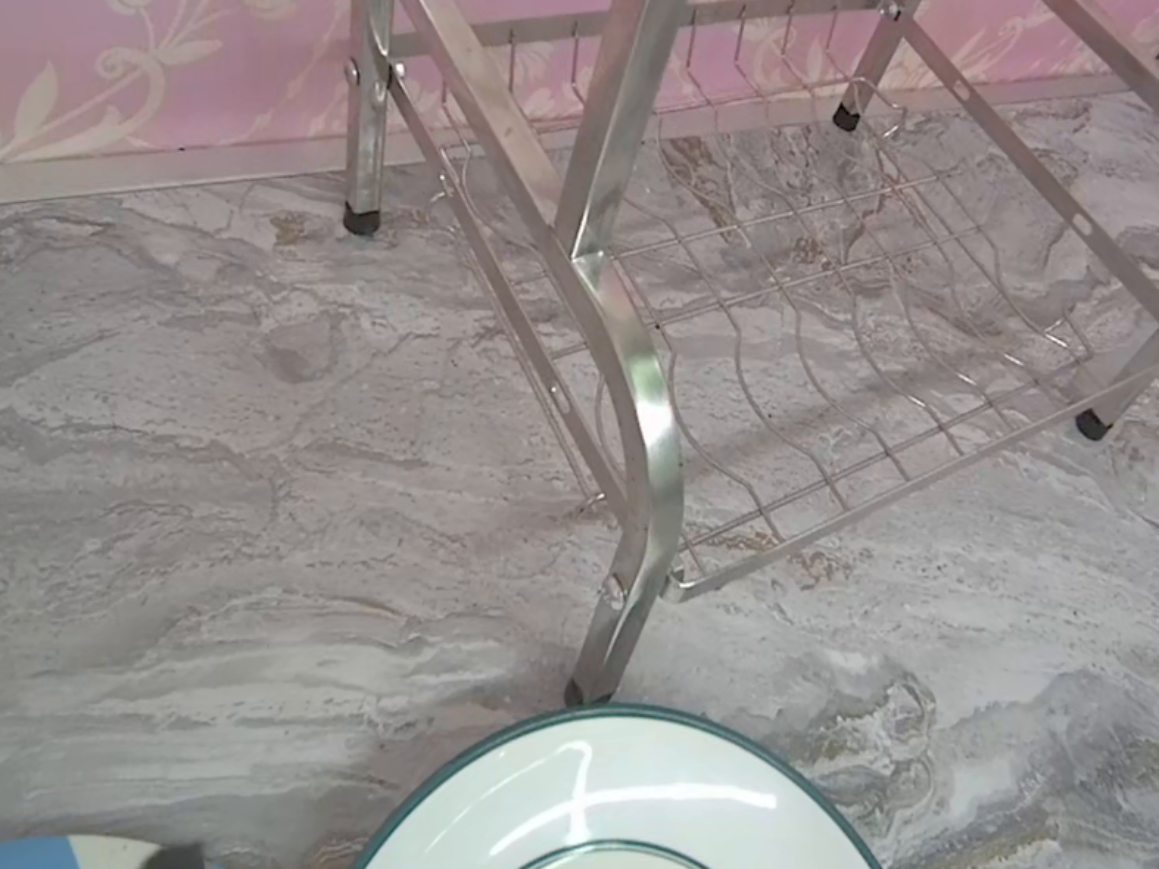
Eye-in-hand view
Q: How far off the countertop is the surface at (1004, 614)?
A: Roughly 0 cm
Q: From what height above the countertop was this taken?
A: Roughly 35 cm
